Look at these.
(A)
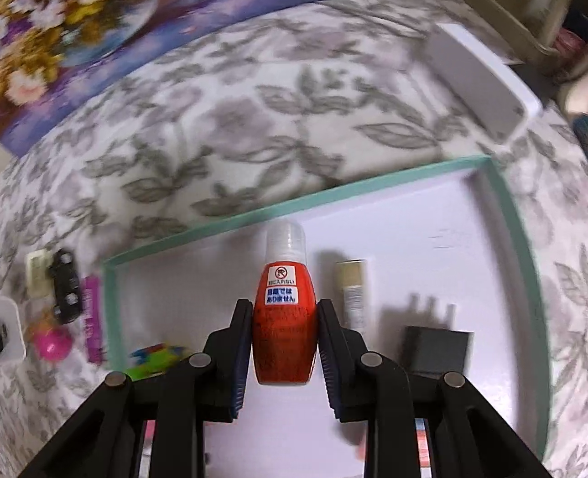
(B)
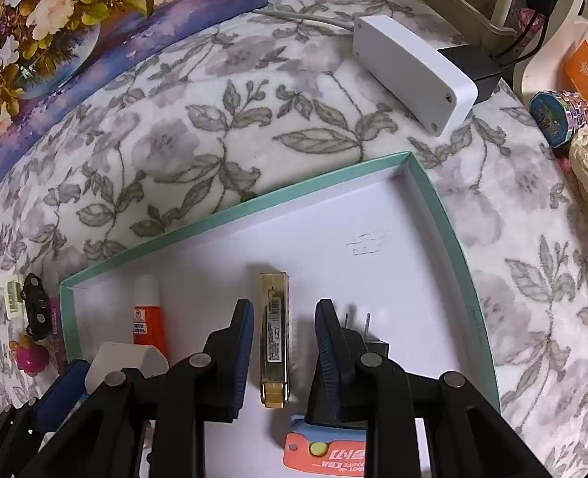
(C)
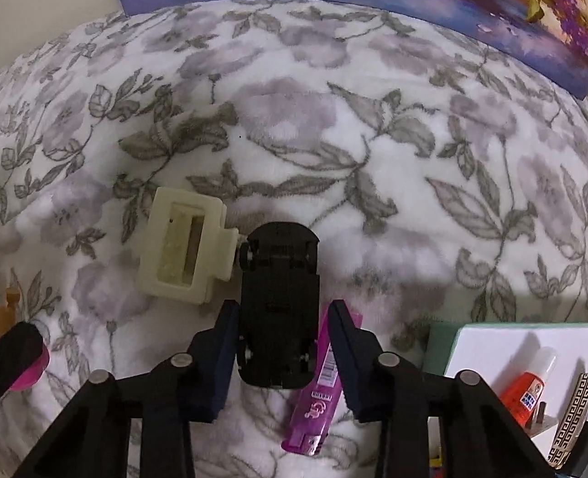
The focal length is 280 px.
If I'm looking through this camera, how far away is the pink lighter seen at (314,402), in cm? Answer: 11.7 cm
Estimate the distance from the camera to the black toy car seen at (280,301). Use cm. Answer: 11.6 cm
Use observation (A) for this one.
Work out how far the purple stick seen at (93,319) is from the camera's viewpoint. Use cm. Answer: 19.3 cm
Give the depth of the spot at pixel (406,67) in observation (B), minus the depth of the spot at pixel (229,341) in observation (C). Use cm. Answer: 7.0 cm
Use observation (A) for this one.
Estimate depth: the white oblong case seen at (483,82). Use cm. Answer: 15.5 cm
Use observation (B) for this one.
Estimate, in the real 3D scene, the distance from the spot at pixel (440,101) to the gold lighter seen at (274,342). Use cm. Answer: 18.9 cm
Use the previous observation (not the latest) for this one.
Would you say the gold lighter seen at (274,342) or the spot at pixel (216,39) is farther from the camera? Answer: the spot at pixel (216,39)
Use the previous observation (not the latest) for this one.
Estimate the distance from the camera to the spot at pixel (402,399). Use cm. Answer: 5.9 cm
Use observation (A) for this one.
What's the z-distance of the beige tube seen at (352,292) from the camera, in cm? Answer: 15.1 cm
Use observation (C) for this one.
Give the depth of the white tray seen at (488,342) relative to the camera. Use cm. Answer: 12.6 cm
